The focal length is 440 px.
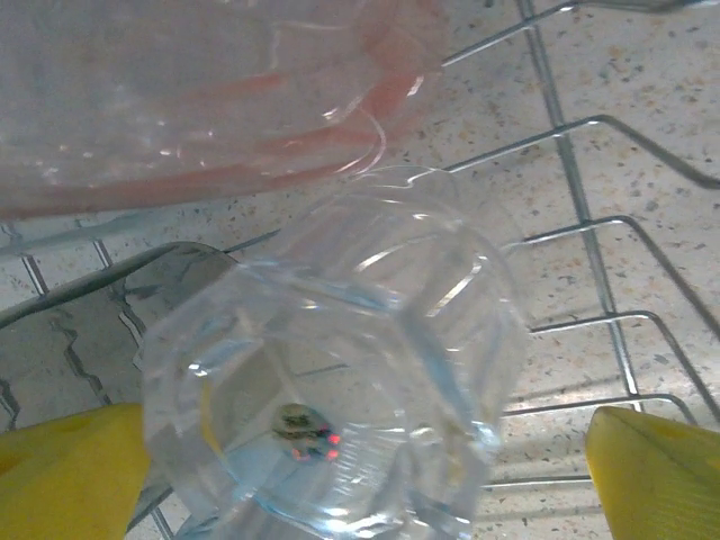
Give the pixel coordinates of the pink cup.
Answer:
[225, 113]

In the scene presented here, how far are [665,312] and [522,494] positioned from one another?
10.1cm

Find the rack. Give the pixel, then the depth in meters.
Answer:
(585, 201), 0.156 meters

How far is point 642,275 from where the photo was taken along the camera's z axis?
6.18 inches

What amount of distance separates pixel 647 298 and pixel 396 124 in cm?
11.3

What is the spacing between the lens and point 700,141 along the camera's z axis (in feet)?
0.46

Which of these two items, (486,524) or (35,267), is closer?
(486,524)

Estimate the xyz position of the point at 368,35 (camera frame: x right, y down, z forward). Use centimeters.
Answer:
(0.3, -8.7, 16.2)

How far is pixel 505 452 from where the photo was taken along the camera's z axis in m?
0.19

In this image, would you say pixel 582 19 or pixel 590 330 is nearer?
pixel 582 19

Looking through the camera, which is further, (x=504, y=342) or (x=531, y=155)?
(x=504, y=342)

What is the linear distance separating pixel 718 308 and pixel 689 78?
3.12 inches

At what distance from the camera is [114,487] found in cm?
8.2

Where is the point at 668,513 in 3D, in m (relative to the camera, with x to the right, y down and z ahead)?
(0.049, 0.039, 0.069)

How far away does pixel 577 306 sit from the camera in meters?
0.17

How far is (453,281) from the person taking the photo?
176mm

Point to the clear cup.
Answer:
[338, 372]

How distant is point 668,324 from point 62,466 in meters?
0.18

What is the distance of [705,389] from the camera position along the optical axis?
0.528ft

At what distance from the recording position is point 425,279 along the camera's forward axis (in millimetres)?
177
